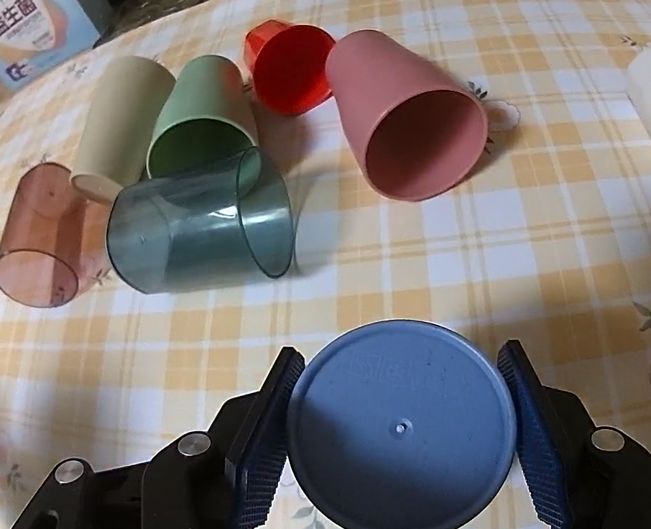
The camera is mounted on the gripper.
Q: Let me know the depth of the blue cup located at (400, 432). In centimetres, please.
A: 9.1 centimetres
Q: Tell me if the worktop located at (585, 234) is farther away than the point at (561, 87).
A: No
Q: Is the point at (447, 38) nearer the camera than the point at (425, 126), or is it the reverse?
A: The point at (425, 126)
